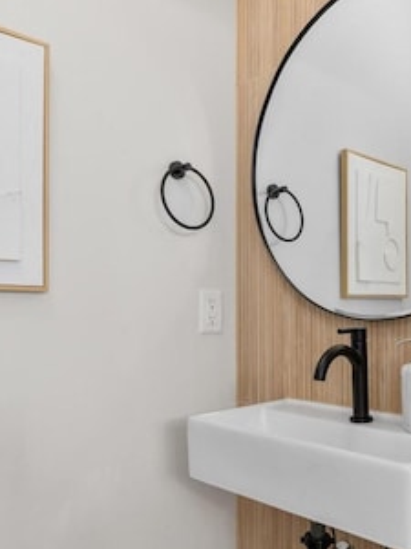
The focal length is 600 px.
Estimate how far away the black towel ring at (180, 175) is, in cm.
151.8
